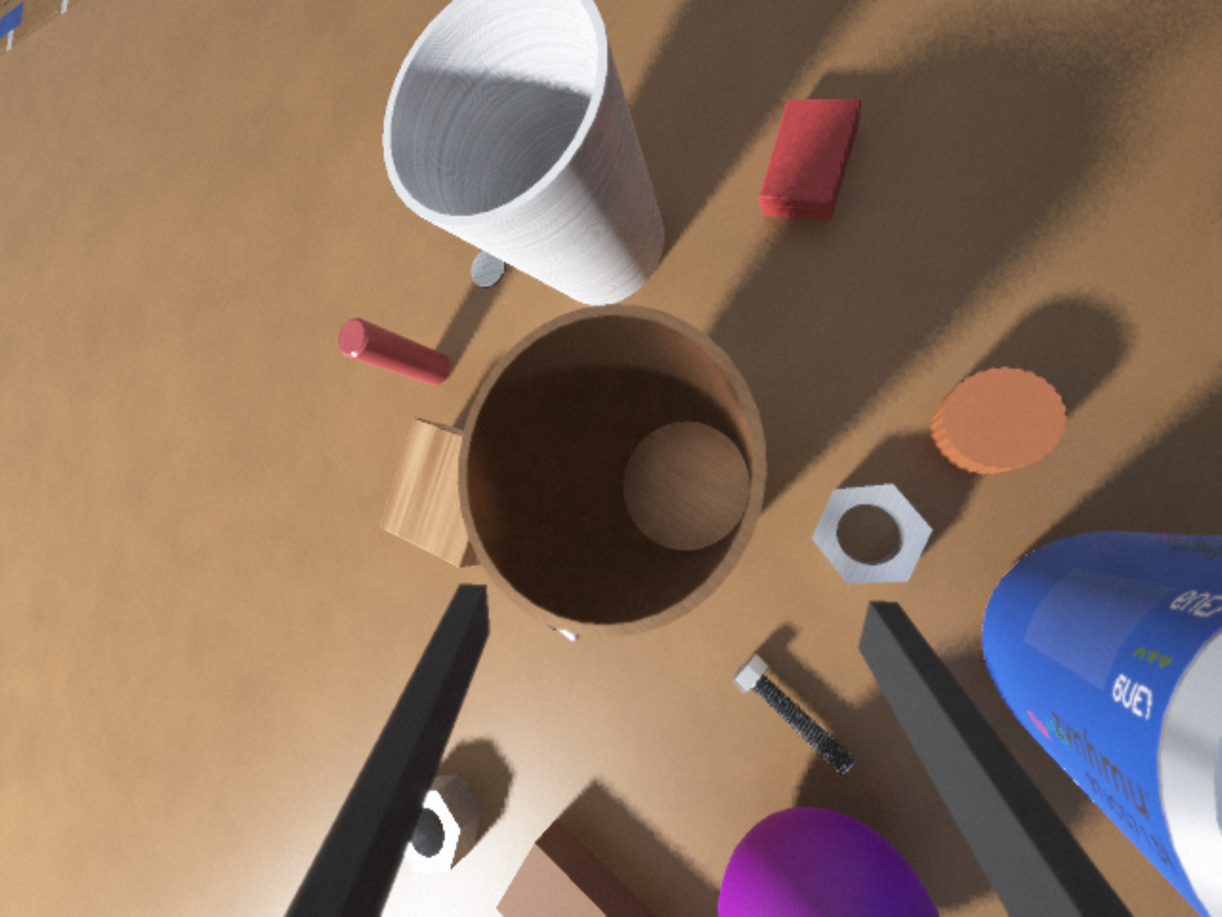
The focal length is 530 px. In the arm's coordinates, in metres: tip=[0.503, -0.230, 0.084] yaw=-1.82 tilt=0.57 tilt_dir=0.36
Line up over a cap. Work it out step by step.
Cap: at (997, 421)
Where the gripper would land: (694, 600)
Error right in the picture ≈ 0.077 m
Error up in the picture ≈ 0.051 m
Picture right, in the arm's axes = (cos(yaw), sin(yaw)) = (cos(-1.82), sin(-1.82)) = (-0.247, -0.969)
Picture up, in the arm's axes = (-sin(yaw), cos(yaw)) = (0.969, -0.247)
Move = error right × picture right + error up × picture up = 0.077 × (-0.247, -0.969) + 0.051 × (0.969, -0.247) = (0.030, -0.087) m
Target = tip + move = (0.503, -0.230) + (0.030, -0.087) = (0.533, -0.317) m
Distance to move = √(0.030² + (-0.087)²) = 0.092 m
Lined up before the move (within 0.02 m)? 0.092 ≥ 0.02, so no
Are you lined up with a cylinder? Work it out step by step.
Cylinder: at (392, 352)
Where the gripper would land: (694, 600)
Error right in the picture ≈ -0.152 m
Error up in the picture ≈ 0.085 m
Picture right, in the arm's axes = (cos(yaw), sin(yaw)) = (cos(-1.82), sin(-1.82)) = (-0.247, -0.969)
Picture up, in the arm's axes = (-sin(yaw), cos(yaw)) = (0.969, -0.247)
Move = error right × picture right + error up × picture up = -0.152 × (-0.247, -0.969) + 0.085 × (0.969, -0.247) = (0.120, 0.126) m
Target = tip + move = (0.503, -0.230) + (0.120, 0.126) = (0.623, -0.104) m
Distance to move = √(0.120² + 0.126²) = 0.174 m
Lined up (within 0.02 m)? 0.174 ≥ 0.02, so no
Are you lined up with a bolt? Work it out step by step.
Bolt: at (791, 713)
Where the gripper would land: (694, 600)
Error right in the picture ≈ 0.016 m
Error up in the picture ≈ -0.050 m
Picture right, in the arm's axes = (cos(yaw), sin(yaw)) = (cos(-1.82), sin(-1.82)) = (-0.247, -0.969)
Picture up, in the arm's axes = (-sin(yaw), cos(yaw)) = (0.969, -0.247)
Move = error right × picture right + error up × picture up = 0.016 × (-0.247, -0.969) + (-0.050) × (0.969, -0.247) = (-0.052, -0.003) m
Target = tip + move = (0.503, -0.230) + (-0.052, -0.003) = (0.451, -0.233) m
Distance to move = √((-0.052)² + (-0.003)²) = 0.052 m
Lined up (within 0.02 m)? 0.052 ≥ 0.02, so no
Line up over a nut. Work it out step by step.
Nut: at (909, 535)
Where the gripper would land: (694, 600)
Error right in the picture ≈ 0.053 m
Error up in the picture ≈ 0.016 m
Picture right, in the arm's axes = (cos(yaw), sin(yaw)) = (cos(-1.82), sin(-1.82)) = (-0.247, -0.969)
Picture up, in the arm's axes = (-sin(yaw), cos(yaw)) = (0.969, -0.247)
Move = error right × picture right + error up × picture up = 0.053 × (-0.247, -0.969) + 0.016 × (0.969, -0.247) = (0.002, -0.055) m
Target = tip + move = (0.503, -0.230) + (0.002, -0.055) = (0.505, -0.285) m
Distance to move = √(0.002² + (-0.055)²) = 0.055 m
Lined up before the move (within 0.02 m)? 0.055 ≥ 0.02, so no
